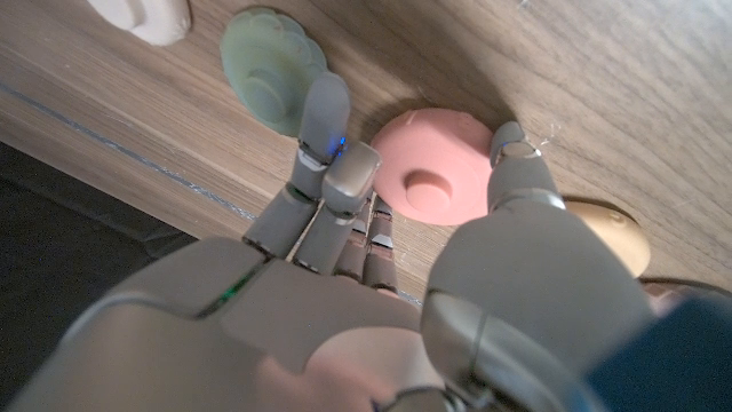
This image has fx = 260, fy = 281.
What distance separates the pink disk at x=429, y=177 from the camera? 12.9 cm
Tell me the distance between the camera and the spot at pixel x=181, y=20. 13.2 cm
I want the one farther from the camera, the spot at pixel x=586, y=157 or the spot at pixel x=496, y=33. the spot at pixel x=586, y=157
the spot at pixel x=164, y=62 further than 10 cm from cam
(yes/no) yes
